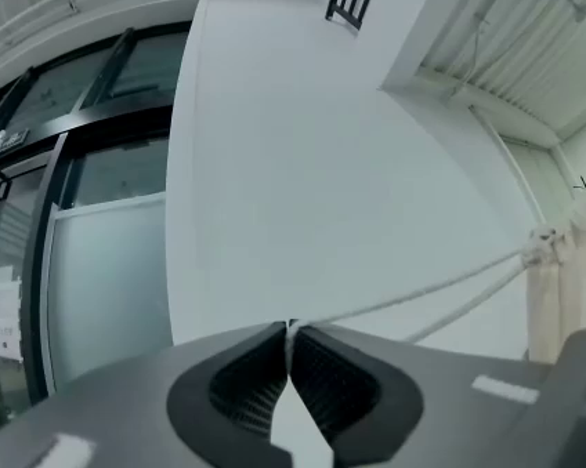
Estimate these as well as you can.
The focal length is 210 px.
Between the spot at x=445, y=278 and the spot at x=424, y=192, the object deeper in the scene is the spot at x=424, y=192.
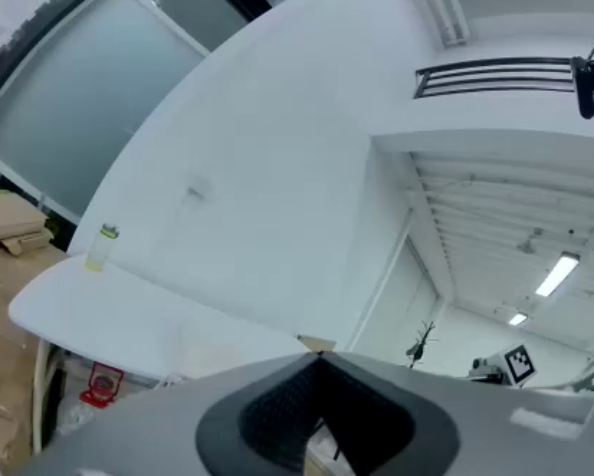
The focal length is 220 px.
Between the spot at x=425, y=354 and the spot at x=217, y=325, the object deeper in the scene is the spot at x=425, y=354.
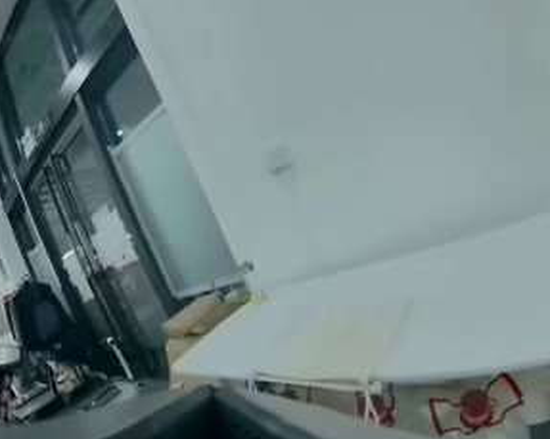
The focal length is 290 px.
Between the spot at x=175, y=156 and the spot at x=276, y=300, the object deeper in the scene is the spot at x=175, y=156.
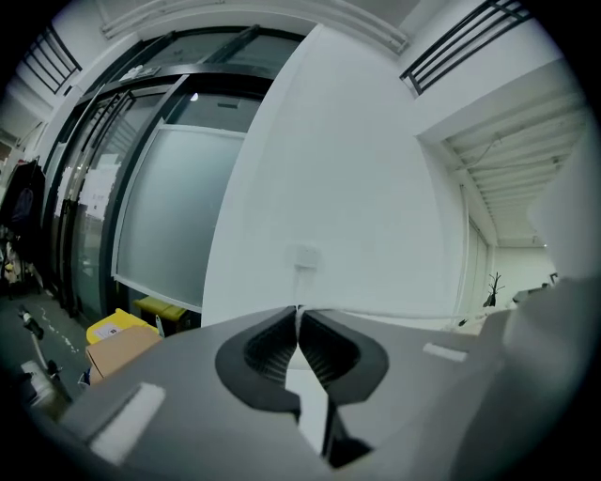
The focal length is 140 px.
Between the spot at x=238, y=180 and the spot at x=213, y=125, the object deeper in the scene is the spot at x=213, y=125.
